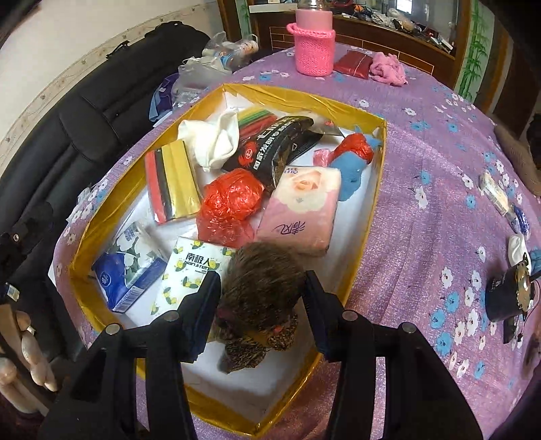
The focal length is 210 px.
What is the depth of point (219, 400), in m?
0.12
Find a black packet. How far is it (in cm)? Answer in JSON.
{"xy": [274, 145], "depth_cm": 17.5}
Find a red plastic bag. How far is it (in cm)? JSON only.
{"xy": [229, 203], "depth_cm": 15.9}
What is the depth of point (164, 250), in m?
0.18
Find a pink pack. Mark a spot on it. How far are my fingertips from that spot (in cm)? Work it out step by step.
Where the fingertips would meet: at (261, 280), depth ≈ 12.9 cm
Pink pack: at (300, 210), depth ≈ 15.4 cm
Forward = object depth − fingertip depth = 15.4 − 12.9 = 2.5 cm
Right of the fingertips ≈ 2.9 cm
Down from the fingertips ≈ -4.6 cm
Straight-line distance = √(forward² + right² + down²) = √(2.5² + 2.9² + (-4.6)²) = 6.0 cm
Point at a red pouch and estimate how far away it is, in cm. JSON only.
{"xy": [351, 63], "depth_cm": 32.2}
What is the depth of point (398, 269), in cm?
14.8
